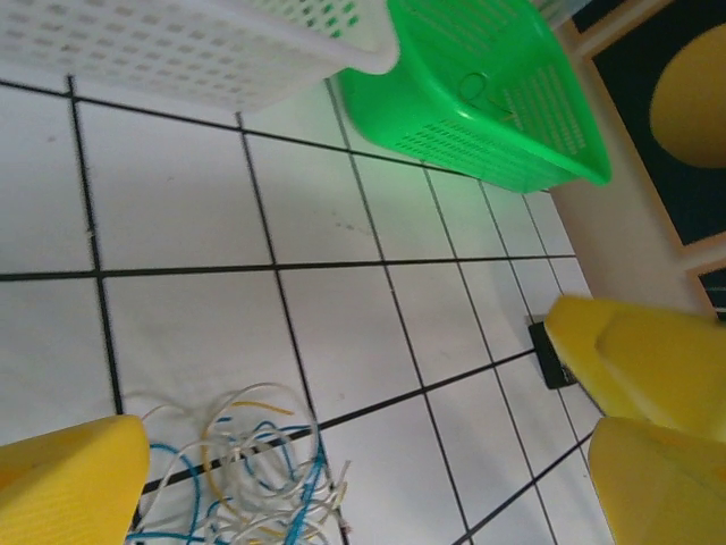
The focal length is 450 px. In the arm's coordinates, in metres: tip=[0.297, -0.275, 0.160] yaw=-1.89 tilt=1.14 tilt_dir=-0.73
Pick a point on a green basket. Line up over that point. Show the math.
Green basket: pixel (445, 101)
Where the gripper would land: (137, 485)
Offset right in the image ≈ 0.114 m
Offset up in the image ≈ 0.241 m
Image right, in the arm's axes = (cos(yaw), sin(yaw)) = (cos(-1.89), sin(-1.89)) = (-0.314, -0.949)
Image up, in the arm's axes = (-sin(yaw), cos(yaw)) = (0.949, -0.314)
Move = offset right × image right + offset up × image up = 0.114 × (-0.314, -0.949) + 0.241 × (0.949, -0.314) = (0.193, -0.184) m
Goal = tip + move = (0.297, -0.275) + (0.193, -0.184) = (0.490, -0.459) m
Length of the move = √(0.193² + (-0.184)²) = 0.267 m
Lined up already (within 0.02 m)? 0.267 ≥ 0.02, so no
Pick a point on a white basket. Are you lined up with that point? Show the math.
White basket: pixel (233, 53)
Where the gripper would land: (137, 485)
Offset right in the image ≈ -0.024 m (measured in the arm's xy plane; from this camera angle, the point appears right of the landing spot)
Offset up in the image ≈ 0.191 m
Image right, in the arm's axes = (cos(yaw), sin(yaw)) = (cos(-1.89), sin(-1.89)) = (-0.314, -0.949)
Image up, in the arm's axes = (-sin(yaw), cos(yaw)) = (0.949, -0.314)
Move = offset right × image right + offset up × image up = -0.024 × (-0.314, -0.949) + 0.191 × (0.949, -0.314) = (0.189, -0.037) m
Goal = tip + move = (0.297, -0.275) + (0.189, -0.037) = (0.486, -0.312) m
Length of the move = √(0.189² + (-0.037)²) = 0.193 m
Lined up (within 0.02 m)? 0.193 ≥ 0.02, so no
